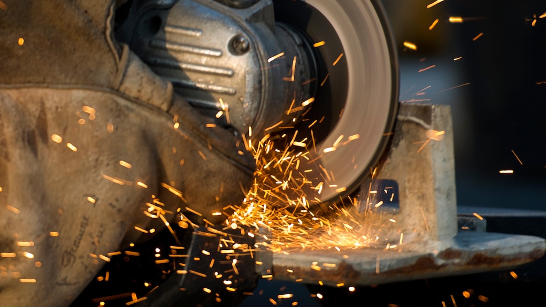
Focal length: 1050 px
Compute the real length of the rusty metal plate seen at column 410, row 260. (in centimeters) Number only.
11.3

Can you estimate how far the metal workpiece seen at column 413, row 217 is from the rusty metal plate seen at column 410, row 260? (in centimeters) Number only.
3.3

From where this photo was taken, how far away is the rusty metal plate seen at column 410, row 260? (in centimeters) Number only.
42.8

